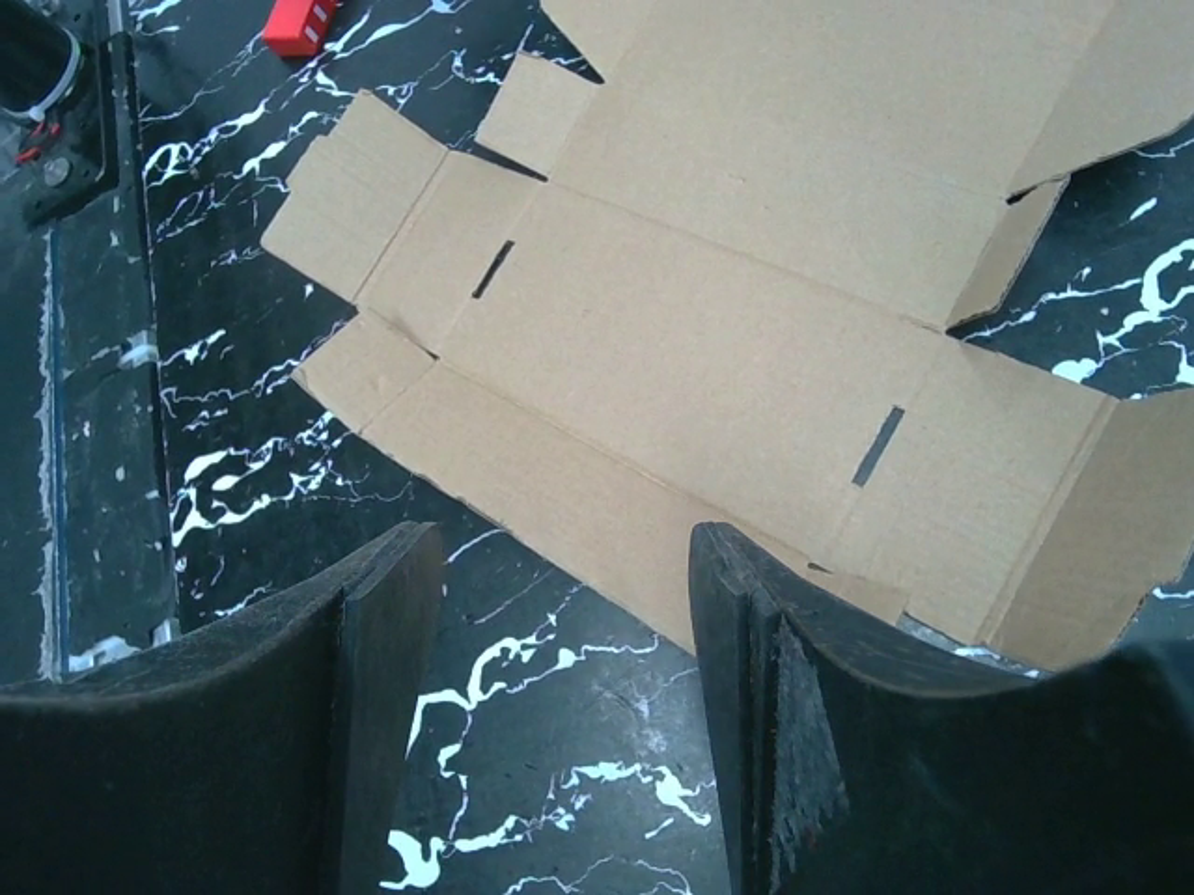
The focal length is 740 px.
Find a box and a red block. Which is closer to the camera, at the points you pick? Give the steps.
Box: pixel (640, 345), depth ≈ 28.6 cm
Red block: pixel (305, 38), depth ≈ 39.1 cm
Comparison: 28.6 < 39.1
Closer to the camera: box
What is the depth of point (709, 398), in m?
0.271
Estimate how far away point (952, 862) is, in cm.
5.4
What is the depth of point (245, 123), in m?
0.405
